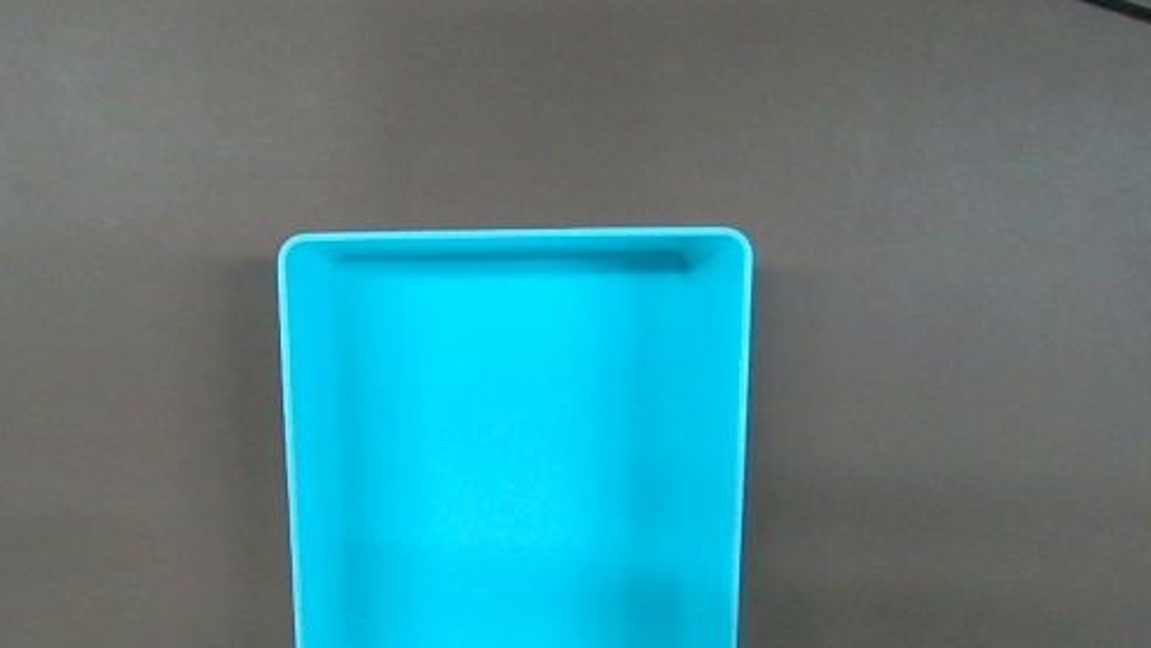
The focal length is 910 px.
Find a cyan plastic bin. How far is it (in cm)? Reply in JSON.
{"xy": [515, 403], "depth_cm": 56.8}
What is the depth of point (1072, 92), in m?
0.526
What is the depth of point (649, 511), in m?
0.574
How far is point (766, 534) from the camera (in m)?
0.575
